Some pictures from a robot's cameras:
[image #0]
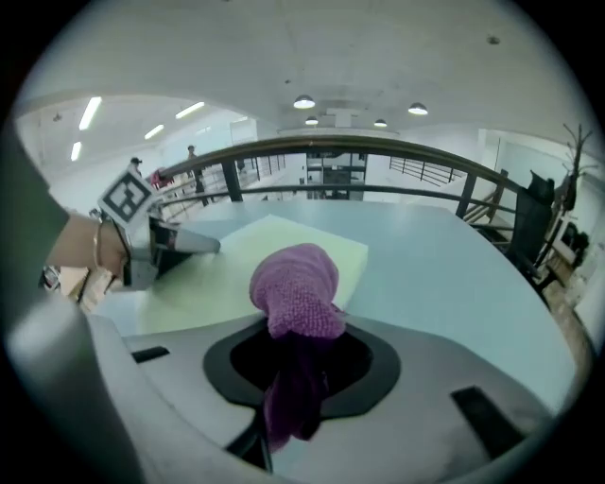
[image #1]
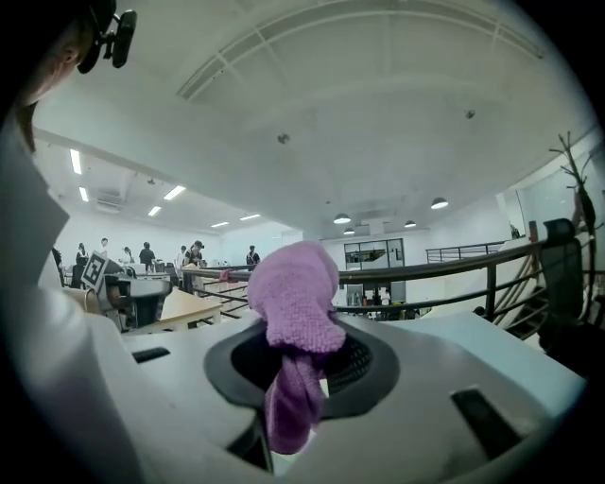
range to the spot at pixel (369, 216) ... 588 centimetres
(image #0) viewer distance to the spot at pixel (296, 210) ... 50 centimetres
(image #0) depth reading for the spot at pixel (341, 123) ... 456 centimetres
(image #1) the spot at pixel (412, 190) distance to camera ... 398 centimetres
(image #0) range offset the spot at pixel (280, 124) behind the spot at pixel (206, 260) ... 465 centimetres
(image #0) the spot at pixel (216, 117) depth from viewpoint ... 349 centimetres
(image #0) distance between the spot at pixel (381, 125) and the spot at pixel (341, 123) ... 157 centimetres
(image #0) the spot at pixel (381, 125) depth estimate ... 422 centimetres
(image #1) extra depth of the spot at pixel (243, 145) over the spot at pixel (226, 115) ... 53 centimetres
